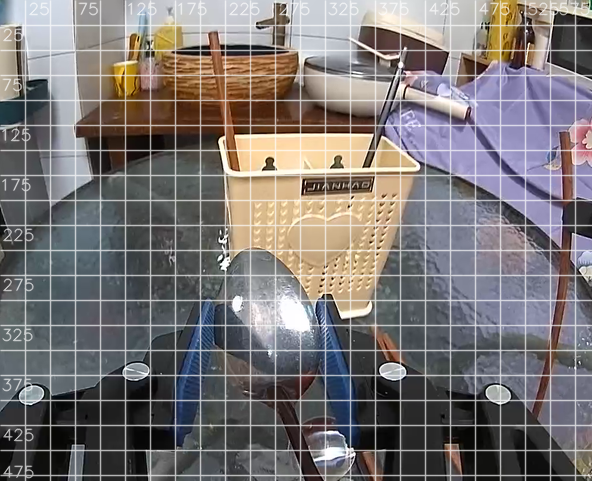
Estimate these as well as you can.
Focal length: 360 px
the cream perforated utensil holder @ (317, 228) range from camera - 25.8 centimeters.
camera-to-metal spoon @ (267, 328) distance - 11.3 centimeters.
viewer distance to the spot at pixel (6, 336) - 25.4 centimeters.
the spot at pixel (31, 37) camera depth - 63.4 centimeters.
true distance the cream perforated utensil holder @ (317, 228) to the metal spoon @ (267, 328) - 15.1 centimeters.
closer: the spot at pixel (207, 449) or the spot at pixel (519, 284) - The spot at pixel (207, 449).
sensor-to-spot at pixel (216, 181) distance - 54.8 centimeters.
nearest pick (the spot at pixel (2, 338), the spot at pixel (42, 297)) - The spot at pixel (2, 338).
